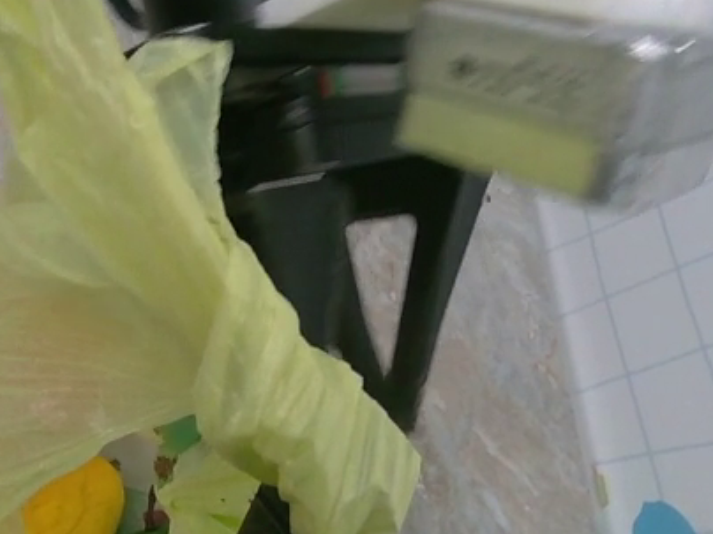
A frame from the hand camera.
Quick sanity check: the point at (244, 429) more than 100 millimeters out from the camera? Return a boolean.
false
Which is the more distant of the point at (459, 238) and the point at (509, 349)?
the point at (509, 349)
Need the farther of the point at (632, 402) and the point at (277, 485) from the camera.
the point at (632, 402)
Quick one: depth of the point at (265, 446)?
77 millimeters
